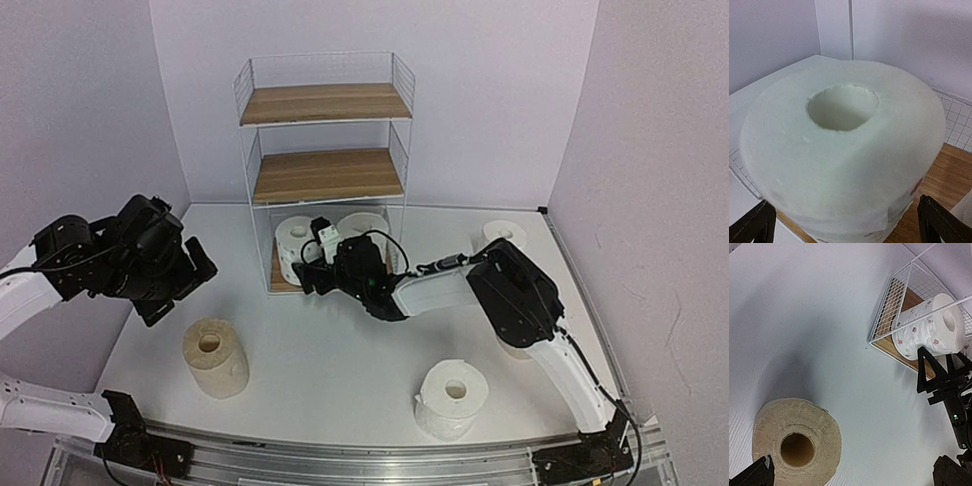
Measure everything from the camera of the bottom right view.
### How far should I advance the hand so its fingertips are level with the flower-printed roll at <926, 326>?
0.237 m

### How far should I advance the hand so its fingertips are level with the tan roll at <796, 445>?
0.091 m

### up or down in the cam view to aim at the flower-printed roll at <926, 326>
up

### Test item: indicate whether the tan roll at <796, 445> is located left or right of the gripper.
left

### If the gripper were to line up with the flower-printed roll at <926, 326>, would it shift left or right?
right

